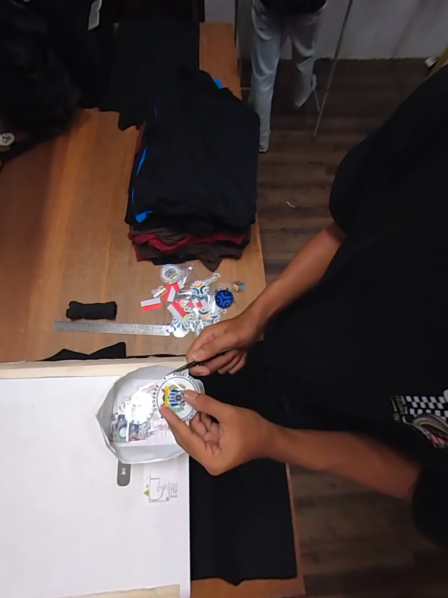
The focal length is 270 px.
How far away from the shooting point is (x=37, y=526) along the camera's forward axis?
1.544ft

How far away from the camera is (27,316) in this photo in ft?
2.477

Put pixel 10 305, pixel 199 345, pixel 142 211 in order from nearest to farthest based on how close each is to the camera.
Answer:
1. pixel 199 345
2. pixel 142 211
3. pixel 10 305

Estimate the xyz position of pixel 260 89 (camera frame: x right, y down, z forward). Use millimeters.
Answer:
(226, -1298, 1661)

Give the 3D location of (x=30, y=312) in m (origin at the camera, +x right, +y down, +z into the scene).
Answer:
(-0.547, 0.039, 0.755)

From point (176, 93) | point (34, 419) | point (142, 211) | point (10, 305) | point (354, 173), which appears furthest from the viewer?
point (176, 93)

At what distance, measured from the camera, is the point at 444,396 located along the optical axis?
0.236 m

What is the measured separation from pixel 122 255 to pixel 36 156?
48.2cm

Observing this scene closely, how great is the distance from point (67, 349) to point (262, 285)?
1.910 feet

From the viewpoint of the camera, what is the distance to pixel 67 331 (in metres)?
0.744

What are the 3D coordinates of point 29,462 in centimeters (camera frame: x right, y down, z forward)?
(-36.5, 30.6, 50.3)

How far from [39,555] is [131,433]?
234 mm

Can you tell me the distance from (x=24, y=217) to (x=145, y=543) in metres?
0.920

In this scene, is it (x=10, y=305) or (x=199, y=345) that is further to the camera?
(x=10, y=305)

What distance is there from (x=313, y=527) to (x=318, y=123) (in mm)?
2654

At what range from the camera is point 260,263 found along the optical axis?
32.62 inches

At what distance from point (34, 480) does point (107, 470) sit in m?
0.132

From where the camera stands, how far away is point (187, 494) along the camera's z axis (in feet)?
1.638

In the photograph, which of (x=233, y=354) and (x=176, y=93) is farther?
(x=176, y=93)

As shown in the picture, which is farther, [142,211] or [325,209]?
[325,209]

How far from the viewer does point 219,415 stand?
0.343m

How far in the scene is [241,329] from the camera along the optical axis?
39.6cm

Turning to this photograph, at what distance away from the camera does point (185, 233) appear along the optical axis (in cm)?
74.7
